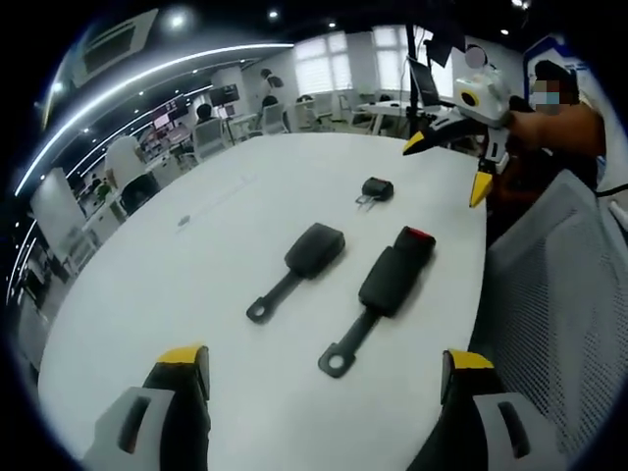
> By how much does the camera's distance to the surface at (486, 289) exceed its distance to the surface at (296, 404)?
7.3cm
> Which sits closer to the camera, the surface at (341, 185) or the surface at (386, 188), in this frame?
the surface at (386, 188)
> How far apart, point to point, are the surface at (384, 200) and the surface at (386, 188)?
2.3cm
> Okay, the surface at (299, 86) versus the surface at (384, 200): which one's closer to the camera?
the surface at (384, 200)
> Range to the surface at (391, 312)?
19.5cm
